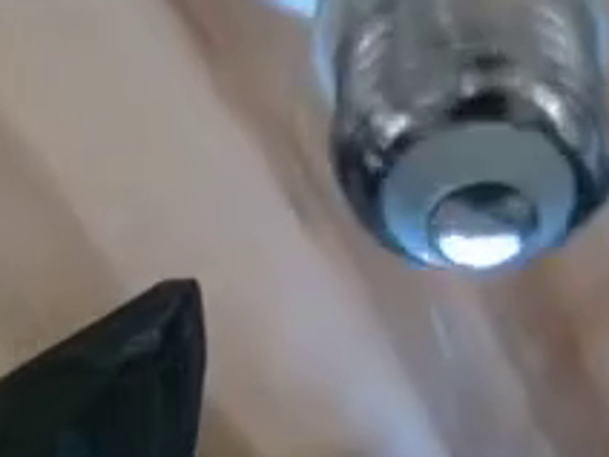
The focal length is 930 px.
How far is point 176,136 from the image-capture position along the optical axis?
227mm

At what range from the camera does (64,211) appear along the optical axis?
0.245m

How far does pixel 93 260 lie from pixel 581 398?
5.89 inches

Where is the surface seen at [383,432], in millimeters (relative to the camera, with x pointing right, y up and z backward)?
(26, -64, -296)

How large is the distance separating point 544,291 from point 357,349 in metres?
0.057

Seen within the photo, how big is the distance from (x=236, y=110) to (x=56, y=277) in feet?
0.253

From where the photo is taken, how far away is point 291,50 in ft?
0.686

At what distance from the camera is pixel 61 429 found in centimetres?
6.9

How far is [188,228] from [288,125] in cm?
4.4

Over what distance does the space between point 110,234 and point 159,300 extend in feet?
0.521

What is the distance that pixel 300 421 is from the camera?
29.5cm

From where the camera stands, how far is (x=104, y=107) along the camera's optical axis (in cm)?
22.3

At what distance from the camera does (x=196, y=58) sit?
21.2cm

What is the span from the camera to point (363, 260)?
250mm

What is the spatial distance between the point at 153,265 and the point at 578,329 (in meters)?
0.120

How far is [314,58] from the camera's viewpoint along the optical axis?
8.27 inches

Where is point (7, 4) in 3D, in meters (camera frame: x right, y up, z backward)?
(-0.065, 0.050, -0.207)

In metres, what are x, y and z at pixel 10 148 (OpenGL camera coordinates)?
(-0.072, 0.020, -0.233)
